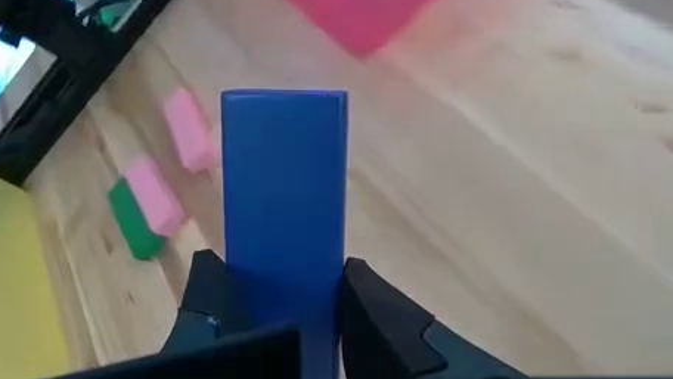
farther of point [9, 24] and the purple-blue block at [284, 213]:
point [9, 24]
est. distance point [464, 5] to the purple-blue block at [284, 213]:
24.4 centimetres
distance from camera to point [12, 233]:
42.0 centimetres
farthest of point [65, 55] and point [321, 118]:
point [65, 55]
